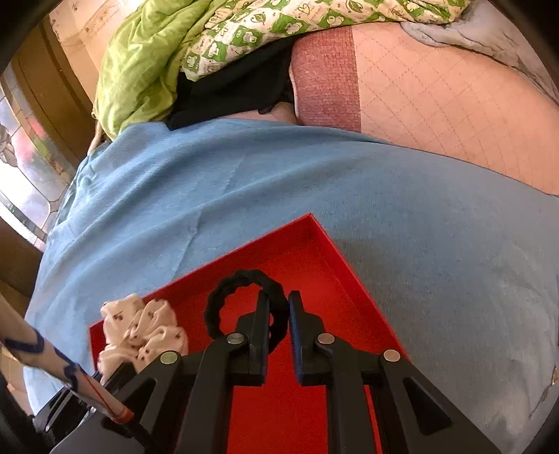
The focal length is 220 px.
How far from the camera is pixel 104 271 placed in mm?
199

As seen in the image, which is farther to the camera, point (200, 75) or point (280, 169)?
point (200, 75)

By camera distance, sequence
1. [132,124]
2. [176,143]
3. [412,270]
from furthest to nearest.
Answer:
1. [132,124]
2. [176,143]
3. [412,270]

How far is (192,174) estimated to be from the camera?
25.3 centimetres

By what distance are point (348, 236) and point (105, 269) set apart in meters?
0.276

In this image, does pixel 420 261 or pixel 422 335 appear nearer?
pixel 422 335

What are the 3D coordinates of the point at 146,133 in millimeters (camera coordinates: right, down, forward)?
(-234, -195, 303)

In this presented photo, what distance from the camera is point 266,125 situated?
265mm

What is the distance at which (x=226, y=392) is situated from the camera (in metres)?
0.052

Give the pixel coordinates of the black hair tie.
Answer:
[241, 300]

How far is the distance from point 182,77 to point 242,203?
315 millimetres

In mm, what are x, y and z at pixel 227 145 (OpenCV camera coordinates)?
(-64, -127, 259)

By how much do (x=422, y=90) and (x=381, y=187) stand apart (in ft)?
0.548

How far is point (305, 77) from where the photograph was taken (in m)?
0.249

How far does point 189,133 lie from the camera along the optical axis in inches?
11.02

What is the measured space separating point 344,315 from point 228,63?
1.251ft

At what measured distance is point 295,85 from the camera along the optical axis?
0.279 m

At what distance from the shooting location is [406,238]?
171 millimetres
